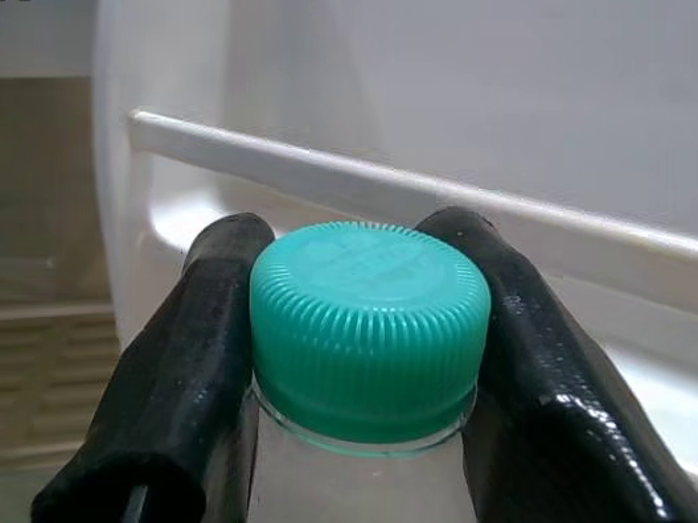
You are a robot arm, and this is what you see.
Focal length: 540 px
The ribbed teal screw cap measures 28 millimeters across.
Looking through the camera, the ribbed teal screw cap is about 60 millimeters away.
